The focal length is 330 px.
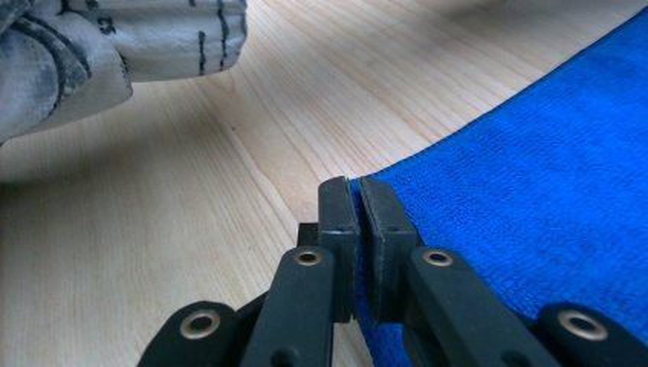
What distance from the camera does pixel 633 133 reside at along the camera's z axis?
113 mm

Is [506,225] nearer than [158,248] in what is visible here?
Yes

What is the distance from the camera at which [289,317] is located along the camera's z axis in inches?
2.09

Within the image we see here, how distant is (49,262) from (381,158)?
14.2cm

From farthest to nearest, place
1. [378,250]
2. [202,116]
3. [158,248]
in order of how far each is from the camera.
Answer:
[202,116]
[158,248]
[378,250]

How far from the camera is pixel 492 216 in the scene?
97mm

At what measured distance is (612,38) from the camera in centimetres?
16.8

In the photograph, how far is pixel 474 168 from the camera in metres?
0.11

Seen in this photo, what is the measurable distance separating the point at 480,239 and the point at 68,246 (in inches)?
6.13

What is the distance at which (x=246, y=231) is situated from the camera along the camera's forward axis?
0.13 metres

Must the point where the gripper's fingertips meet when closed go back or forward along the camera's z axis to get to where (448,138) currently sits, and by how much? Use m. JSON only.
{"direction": "forward", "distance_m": 0.032}

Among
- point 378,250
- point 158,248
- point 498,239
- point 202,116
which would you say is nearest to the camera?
point 378,250

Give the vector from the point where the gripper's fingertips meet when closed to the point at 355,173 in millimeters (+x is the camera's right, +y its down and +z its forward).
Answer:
(5, -11, 28)

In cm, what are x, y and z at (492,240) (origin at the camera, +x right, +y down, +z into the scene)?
(4.8, 1.6, 9.3)

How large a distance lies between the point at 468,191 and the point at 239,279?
84 mm

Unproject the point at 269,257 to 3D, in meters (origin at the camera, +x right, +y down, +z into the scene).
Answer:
(-0.020, 0.028, 0.123)

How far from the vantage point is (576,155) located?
0.11 m

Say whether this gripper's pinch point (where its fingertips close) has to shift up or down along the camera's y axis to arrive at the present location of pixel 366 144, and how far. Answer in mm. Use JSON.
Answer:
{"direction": "up", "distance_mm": 24}

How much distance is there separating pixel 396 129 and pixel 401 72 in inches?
1.60

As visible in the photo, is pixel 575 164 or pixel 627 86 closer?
pixel 575 164

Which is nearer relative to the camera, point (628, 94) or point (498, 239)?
point (498, 239)

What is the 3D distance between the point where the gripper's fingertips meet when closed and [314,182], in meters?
0.03

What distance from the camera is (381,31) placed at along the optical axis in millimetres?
196

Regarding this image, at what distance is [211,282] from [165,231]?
32 mm

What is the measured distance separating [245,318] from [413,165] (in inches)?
3.27

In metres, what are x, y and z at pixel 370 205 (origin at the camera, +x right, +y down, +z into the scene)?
(0.012, 0.006, 0.086)

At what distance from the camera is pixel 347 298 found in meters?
0.08
